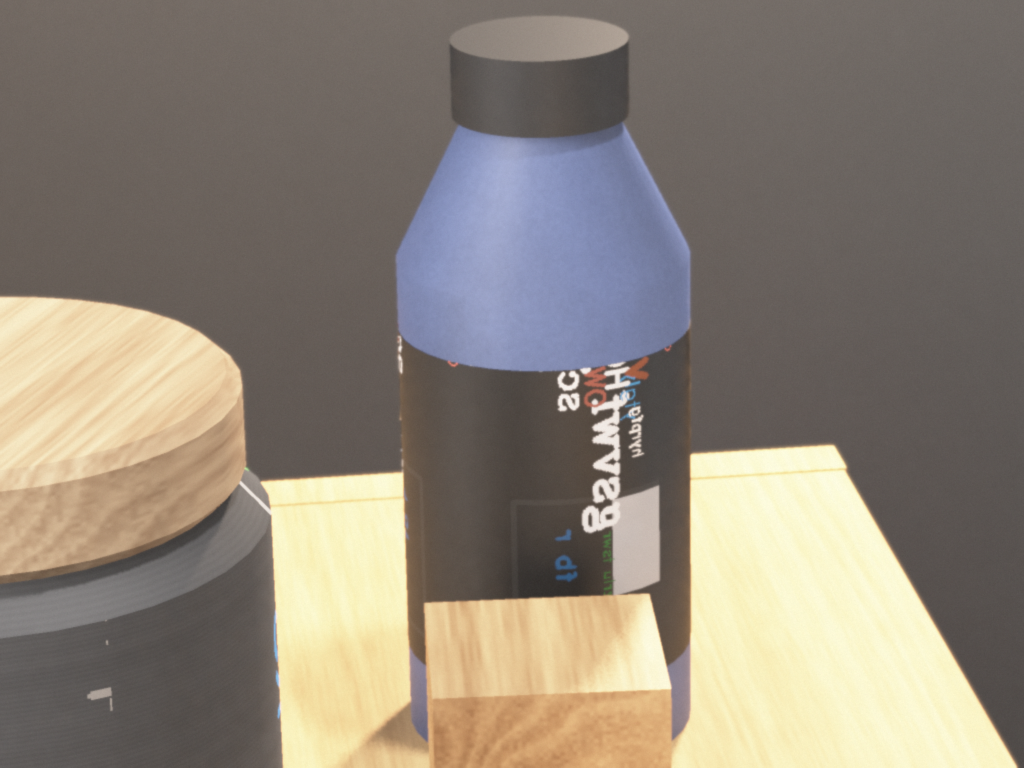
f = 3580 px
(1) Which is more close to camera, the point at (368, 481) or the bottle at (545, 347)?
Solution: bottle at (545, 347)
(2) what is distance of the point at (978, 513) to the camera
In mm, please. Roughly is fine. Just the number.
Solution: 1111
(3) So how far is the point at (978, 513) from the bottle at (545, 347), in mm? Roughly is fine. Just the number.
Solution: 541
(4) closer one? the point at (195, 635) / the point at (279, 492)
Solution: point at (195, 635)
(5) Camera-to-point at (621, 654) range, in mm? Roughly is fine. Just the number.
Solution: 572
